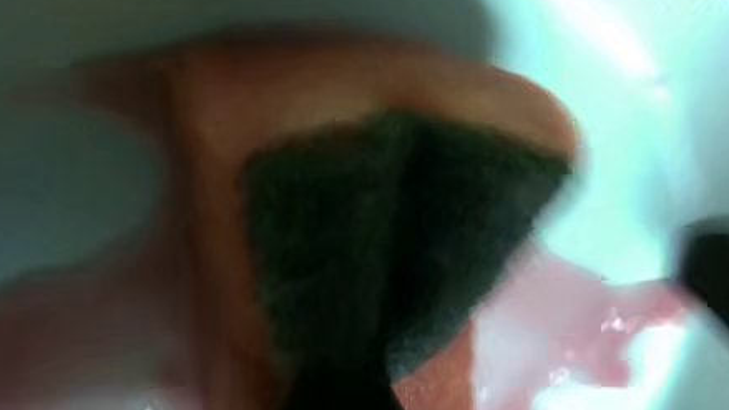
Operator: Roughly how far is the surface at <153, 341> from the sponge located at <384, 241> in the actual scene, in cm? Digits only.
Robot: 4.7
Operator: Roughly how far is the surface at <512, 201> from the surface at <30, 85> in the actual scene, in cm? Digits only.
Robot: 8.8
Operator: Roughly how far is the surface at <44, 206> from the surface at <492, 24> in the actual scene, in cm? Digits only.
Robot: 8.8
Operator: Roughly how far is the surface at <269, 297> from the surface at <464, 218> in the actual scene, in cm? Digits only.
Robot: 4.0
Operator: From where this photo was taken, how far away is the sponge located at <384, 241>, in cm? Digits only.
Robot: 9.8
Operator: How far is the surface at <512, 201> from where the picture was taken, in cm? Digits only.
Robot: 11.0
